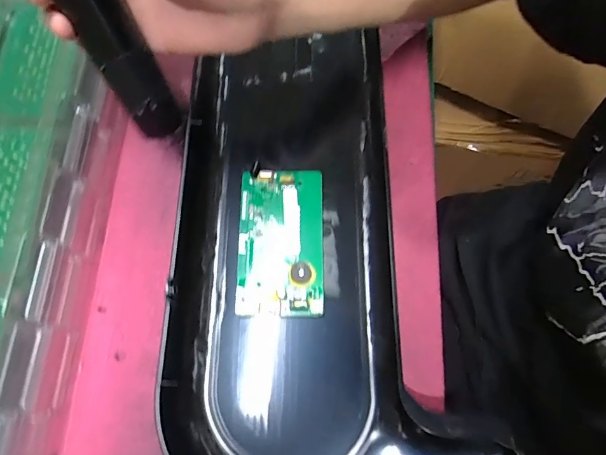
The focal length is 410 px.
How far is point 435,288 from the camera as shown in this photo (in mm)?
290

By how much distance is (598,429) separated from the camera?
32.0cm

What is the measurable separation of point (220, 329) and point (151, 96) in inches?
6.47

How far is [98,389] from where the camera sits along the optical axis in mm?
275

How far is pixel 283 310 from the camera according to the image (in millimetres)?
278

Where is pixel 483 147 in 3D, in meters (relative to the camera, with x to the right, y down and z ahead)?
(0.283, -0.124, 0.643)

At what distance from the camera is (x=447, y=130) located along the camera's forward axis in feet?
2.119

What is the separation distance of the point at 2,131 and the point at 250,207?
0.608ft

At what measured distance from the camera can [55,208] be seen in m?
0.271

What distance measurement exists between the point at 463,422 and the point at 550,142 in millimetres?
540

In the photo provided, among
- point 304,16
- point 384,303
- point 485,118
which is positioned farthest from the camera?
point 485,118

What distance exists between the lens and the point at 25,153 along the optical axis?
28.8 cm

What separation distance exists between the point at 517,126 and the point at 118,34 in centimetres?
59.6

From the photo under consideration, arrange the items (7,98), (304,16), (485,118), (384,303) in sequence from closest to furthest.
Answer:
(304,16) → (384,303) → (7,98) → (485,118)

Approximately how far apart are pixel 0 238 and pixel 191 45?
18.0 centimetres

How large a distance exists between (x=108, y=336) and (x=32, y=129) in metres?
0.156

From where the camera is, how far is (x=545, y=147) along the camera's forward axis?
0.633m

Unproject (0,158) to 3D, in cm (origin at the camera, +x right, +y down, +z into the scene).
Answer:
(-21.3, -4.9, 28.9)

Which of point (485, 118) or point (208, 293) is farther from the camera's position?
point (485, 118)

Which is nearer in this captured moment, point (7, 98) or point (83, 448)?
point (83, 448)

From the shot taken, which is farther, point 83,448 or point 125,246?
point 125,246

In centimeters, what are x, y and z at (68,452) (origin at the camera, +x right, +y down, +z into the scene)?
(-14.9, 14.3, 26.2)

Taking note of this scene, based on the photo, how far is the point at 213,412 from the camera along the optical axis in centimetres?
26.2
